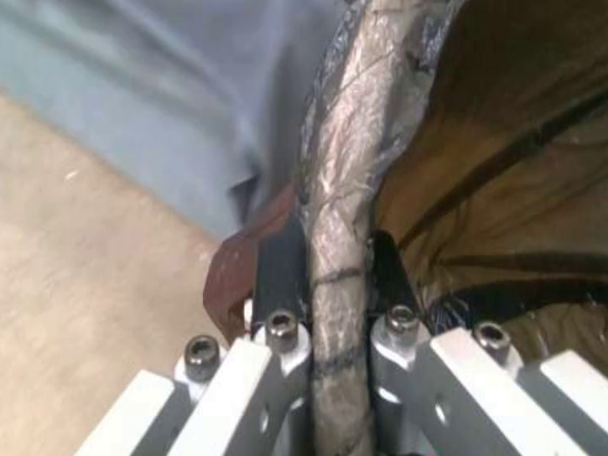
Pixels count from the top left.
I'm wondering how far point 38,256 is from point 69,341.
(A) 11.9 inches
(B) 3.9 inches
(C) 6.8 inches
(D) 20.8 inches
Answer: B
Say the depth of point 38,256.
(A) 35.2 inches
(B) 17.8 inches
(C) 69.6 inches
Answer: B
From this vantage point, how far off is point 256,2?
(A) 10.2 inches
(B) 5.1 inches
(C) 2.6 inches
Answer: A
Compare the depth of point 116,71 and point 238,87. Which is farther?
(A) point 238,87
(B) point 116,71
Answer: B
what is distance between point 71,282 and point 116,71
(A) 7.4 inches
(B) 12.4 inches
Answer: A
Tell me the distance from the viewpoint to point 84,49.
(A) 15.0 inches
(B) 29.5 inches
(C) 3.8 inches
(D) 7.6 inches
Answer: A
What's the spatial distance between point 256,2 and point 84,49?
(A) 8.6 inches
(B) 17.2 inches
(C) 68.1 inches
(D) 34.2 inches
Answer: A
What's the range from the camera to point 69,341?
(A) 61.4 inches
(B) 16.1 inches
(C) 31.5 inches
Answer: B
